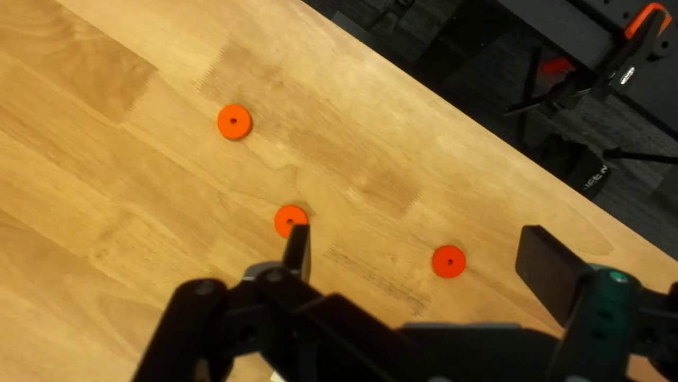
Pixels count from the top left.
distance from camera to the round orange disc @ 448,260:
18 inches
